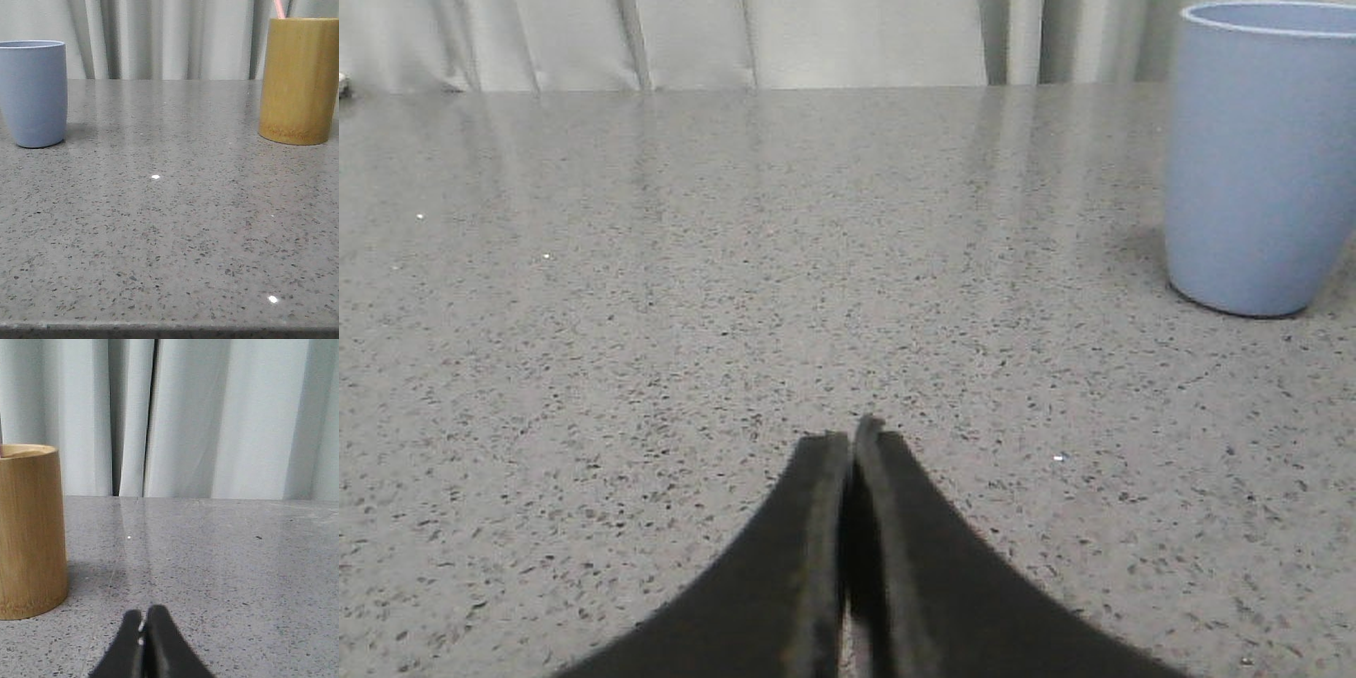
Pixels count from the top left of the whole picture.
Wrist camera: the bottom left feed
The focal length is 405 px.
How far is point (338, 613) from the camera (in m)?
0.34
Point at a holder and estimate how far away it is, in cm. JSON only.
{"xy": [9, 530], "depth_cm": 29.8}
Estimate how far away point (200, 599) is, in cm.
35.7
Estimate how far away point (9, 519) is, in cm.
29.5
